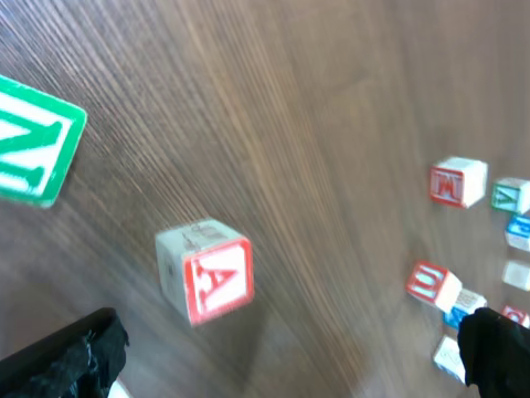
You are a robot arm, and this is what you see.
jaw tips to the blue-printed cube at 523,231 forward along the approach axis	0.298 m
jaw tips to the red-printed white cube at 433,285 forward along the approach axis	0.163 m
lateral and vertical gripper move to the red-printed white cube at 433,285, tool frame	right by 0.112 m; down by 0.121 m
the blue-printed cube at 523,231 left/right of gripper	right
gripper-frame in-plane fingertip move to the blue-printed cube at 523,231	right by 0.273 m; down by 0.150 m
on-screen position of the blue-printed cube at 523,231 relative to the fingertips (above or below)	above
